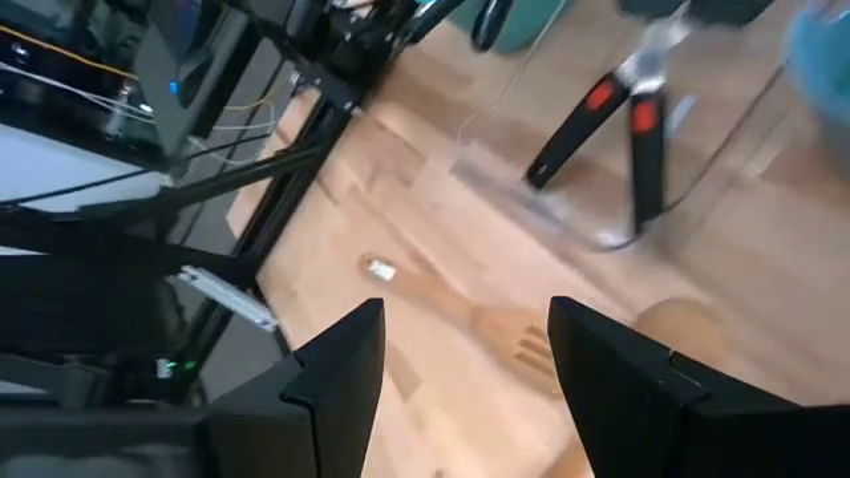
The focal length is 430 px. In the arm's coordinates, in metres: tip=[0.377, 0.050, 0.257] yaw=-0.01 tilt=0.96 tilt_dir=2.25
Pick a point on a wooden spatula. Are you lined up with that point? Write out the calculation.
Wooden spatula: at (509, 329)
Going straight down, the gripper lands at: (707, 356)
Error right in the picture ≈ -0.146 m
Error up in the picture ≈ 0.028 m
Picture right, in the arm's axes = (cos(yaw), sin(yaw)) = (cos(-0.01), sin(-0.01)) = (1.000, -0.010)
Picture up, in the arm's axes = (-sin(yaw), cos(yaw)) = (0.010, 1.000)
Move = error right × picture right + error up × picture up = -0.146 × (1.000, -0.010) + 0.028 × (0.010, 1.000) = (-0.146, 0.029) m
Target = tip + move = (0.377, 0.050) + (-0.146, 0.029) = (0.231, 0.079) m
Distance to move = √((-0.146)² + 0.029²) = 0.149 m
Lined up (within 0.02 m)? 0.149 ≥ 0.02, so no
